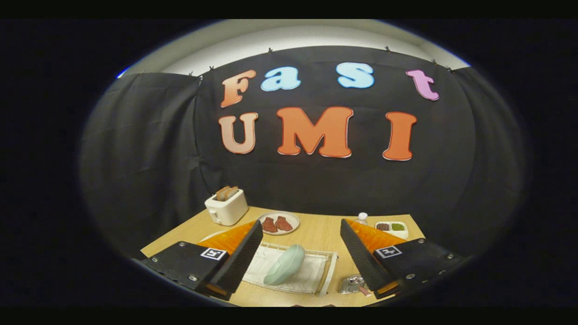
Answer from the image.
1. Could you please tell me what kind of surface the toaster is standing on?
It is standing on a light wooden table.
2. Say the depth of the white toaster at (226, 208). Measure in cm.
~58.0 centimeters.
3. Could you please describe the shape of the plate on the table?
Round
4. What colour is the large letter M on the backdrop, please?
The letter M is orange.
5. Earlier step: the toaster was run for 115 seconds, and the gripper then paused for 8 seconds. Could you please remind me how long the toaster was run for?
The toaster was run for 115 seconds.
